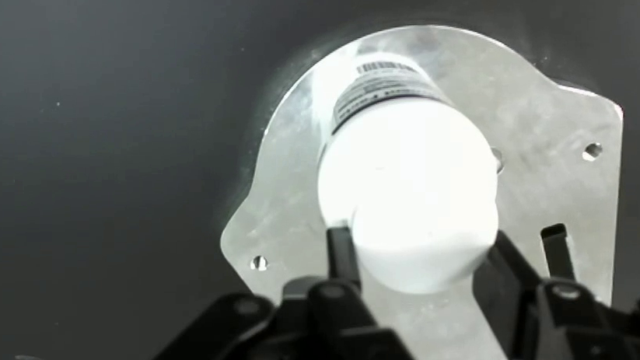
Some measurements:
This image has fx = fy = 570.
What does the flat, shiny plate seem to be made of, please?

Bare metal, perhaps aluminium

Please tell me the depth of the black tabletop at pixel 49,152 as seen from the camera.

27.0 cm

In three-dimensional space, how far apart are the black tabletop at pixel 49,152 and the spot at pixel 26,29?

5.6 cm

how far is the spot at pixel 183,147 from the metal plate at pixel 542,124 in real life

16.3 cm

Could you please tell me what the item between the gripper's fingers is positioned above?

The white bottle is above a flat silvery plate.

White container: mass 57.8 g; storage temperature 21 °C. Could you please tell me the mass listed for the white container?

The listed mass of the white container is 57.8 g.

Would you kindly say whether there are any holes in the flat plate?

Yes, the plate has holes in it.

